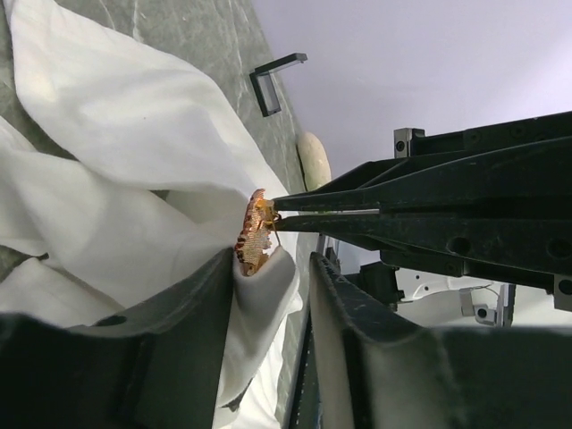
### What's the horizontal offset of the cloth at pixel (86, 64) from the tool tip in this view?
left by 144 mm

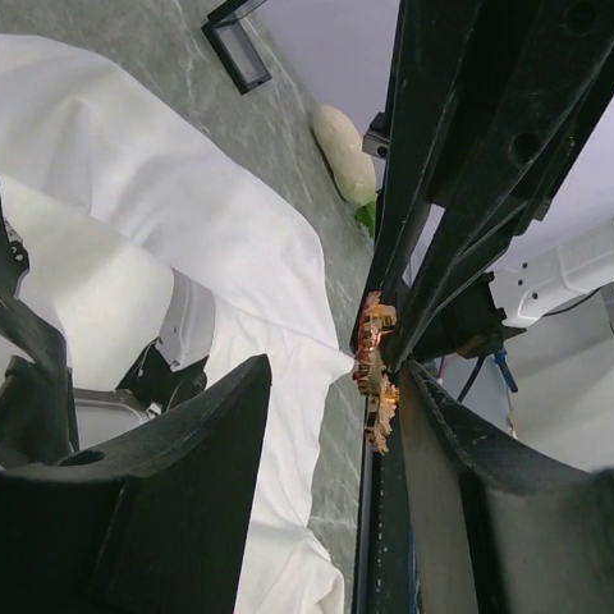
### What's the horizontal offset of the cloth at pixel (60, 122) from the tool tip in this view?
left by 168 mm

